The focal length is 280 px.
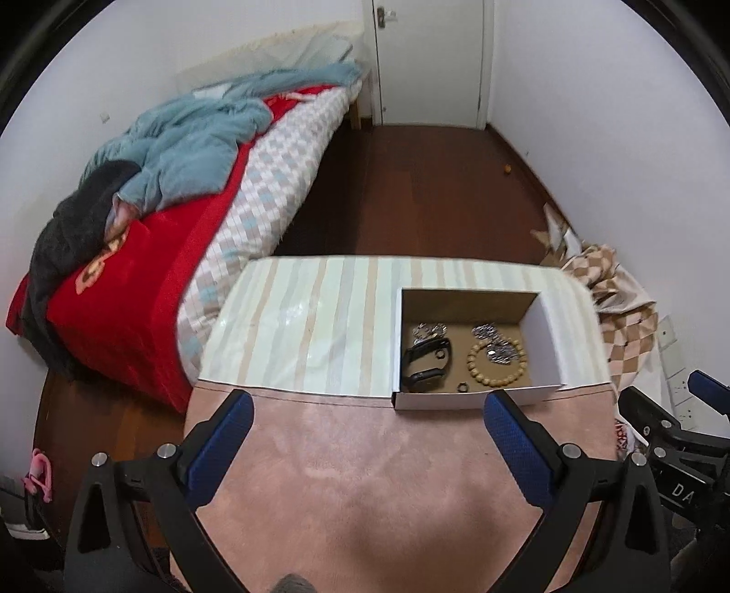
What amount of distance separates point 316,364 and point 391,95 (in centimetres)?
219.4

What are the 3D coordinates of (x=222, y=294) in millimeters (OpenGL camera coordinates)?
(-233, 23, -410)

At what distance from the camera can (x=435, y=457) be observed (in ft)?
0.87

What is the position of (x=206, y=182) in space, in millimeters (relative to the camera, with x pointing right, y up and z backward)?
(-359, 284, -503)

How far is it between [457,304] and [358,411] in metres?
0.17

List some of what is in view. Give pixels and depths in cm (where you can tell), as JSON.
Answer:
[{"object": "open cardboard box", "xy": [540, 319], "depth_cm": 28.6}, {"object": "black wristband", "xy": [426, 362]}, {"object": "small ring", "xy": [462, 388]}, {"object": "silver chain", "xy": [495, 340]}, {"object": "bed", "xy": [182, 209], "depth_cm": 49.7}, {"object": "table", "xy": [319, 319], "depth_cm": 37.4}]

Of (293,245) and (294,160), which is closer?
(294,160)

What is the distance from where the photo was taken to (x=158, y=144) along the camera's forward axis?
61.6 cm

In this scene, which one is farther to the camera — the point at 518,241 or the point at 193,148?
the point at 518,241

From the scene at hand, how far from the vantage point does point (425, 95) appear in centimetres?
166.2

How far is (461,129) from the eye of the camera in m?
1.82

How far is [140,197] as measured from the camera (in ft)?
1.64

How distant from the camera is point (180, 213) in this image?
485 mm

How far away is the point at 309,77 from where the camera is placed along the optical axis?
1.18m

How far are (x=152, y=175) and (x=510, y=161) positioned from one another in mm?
1915

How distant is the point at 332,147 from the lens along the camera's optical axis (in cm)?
167.1

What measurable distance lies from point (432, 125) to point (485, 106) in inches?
19.42
